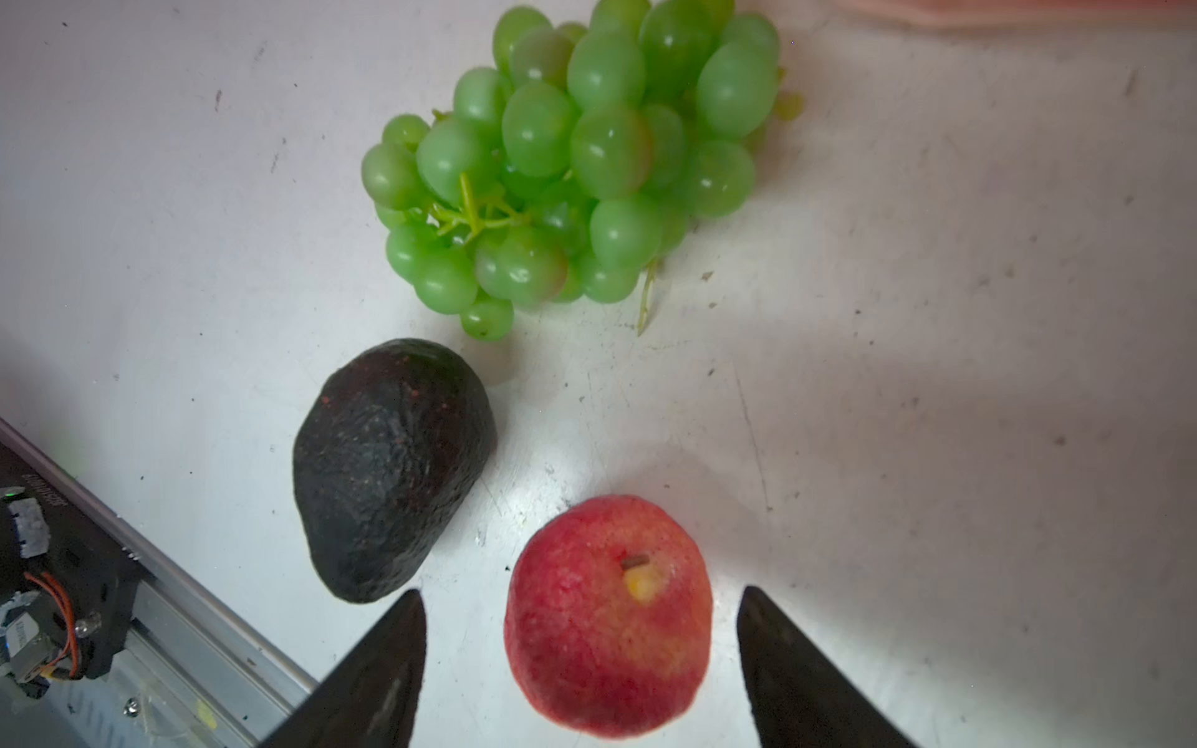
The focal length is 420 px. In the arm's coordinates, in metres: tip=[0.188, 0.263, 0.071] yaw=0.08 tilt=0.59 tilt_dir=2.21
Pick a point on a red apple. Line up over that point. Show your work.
Red apple: pixel (608, 596)
Going straight down, the gripper lands at: (586, 589)
Gap right in the picture ≈ 0.006 m
Gap up in the picture ≈ -0.002 m
Picture right, in the arm's axes = (cos(yaw), sin(yaw)) = (cos(0.08), sin(0.08)) = (0.997, 0.080)
Picture up, in the arm's axes = (-sin(yaw), cos(yaw)) = (-0.080, 0.997)
Move = gap right × picture right + gap up × picture up = 0.006 × (0.997, 0.080) + (-0.002) × (-0.080, 0.997) = (0.006, -0.002) m
Target = tip + move = (0.188, 0.263) + (0.006, -0.002) = (0.194, 0.261) m
Distance to move = √(0.006² + (-0.002)²) = 0.006 m
Already lined up (within 0.02 m)? 0.006 < 0.02, so yes
